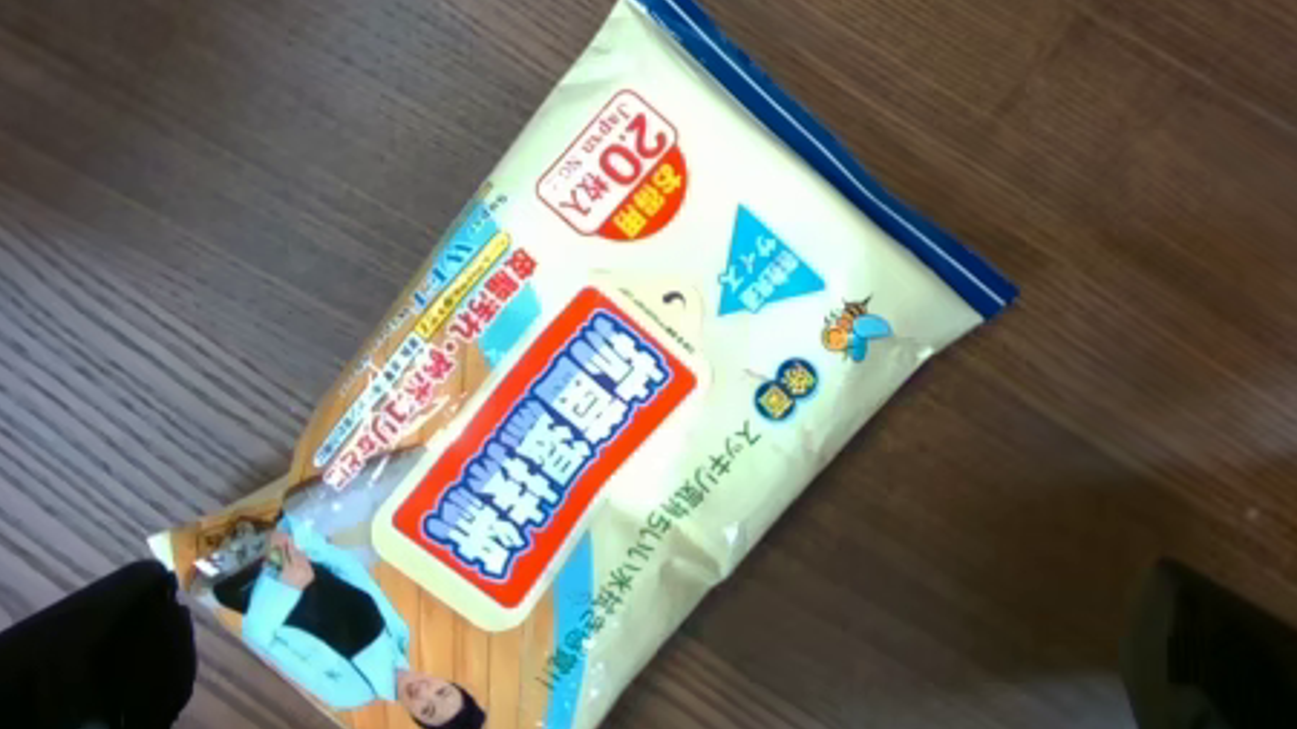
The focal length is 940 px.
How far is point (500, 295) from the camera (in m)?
0.252
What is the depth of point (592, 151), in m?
0.254
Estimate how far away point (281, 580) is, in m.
0.247
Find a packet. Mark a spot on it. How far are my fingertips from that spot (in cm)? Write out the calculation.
Where the fingertips would meet: pixel (649, 613), depth ≈ 9.5 cm
Packet: pixel (678, 298), depth ≈ 25.5 cm
Forward = object depth − fingertip depth = 25.5 − 9.5 = 16.0 cm
Right of the fingertips ≈ 0.6 cm
Down from the fingertips ≈ -2.9 cm
Straight-line distance = √(forward² + right² + down²) = √(16.0² + 0.6² + (-2.9)²) = 16.3 cm
